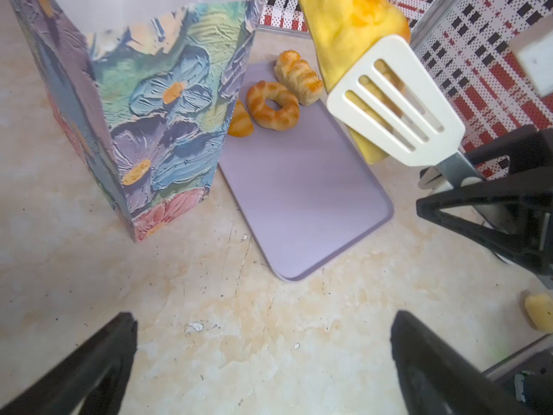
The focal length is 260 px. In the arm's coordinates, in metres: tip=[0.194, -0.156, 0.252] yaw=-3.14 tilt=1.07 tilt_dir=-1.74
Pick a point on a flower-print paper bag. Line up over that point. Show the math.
Flower-print paper bag: pixel (139, 21)
Where the gripper would land: (195, 352)
Gap right in the picture ≈ -0.067 m
Gap up in the picture ≈ 0.116 m
Picture right, in the arm's axes = (cos(yaw), sin(yaw)) = (cos(-3.14), sin(-3.14)) = (-1.000, -0.002)
Picture up, in the arm's axes = (-sin(yaw), cos(yaw)) = (0.002, -1.000)
Move = gap right · picture right + gap up · picture up = -0.067 · (-1.000, -0.002) + 0.116 · (0.002, -1.000) = (0.067, -0.116) m
New position = tip + move = (0.194, -0.156) + (0.067, -0.116) = (0.261, -0.272) m
Distance to move = √(0.067² + (-0.116)²) = 0.134 m
Lined up before the move (within 0.02 m)? 0.134 ≥ 0.02, so no
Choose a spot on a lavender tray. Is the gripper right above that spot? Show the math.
Lavender tray: pixel (313, 201)
Where the gripper would land: (195, 352)
Gap right in the picture ≈ 0.163 m
Gap up in the picture ≈ 0.197 m
Picture right, in the arm's axes = (cos(yaw), sin(yaw)) = (cos(-3.14), sin(-3.14)) = (-1.000, -0.002)
Picture up, in the arm's axes = (-sin(yaw), cos(yaw)) = (0.002, -1.000)
Move = gap right · picture right + gap up · picture up = 0.163 · (-1.000, -0.002) + 0.197 · (0.002, -1.000) = (-0.163, -0.197) m
New position = tip + move = (0.194, -0.156) + (-0.163, -0.197) = (0.031, -0.353) m
Distance to move = √((-0.163)² + (-0.197)²) = 0.256 m
Lined up (within 0.02 m)? 0.256 ≥ 0.02, so no
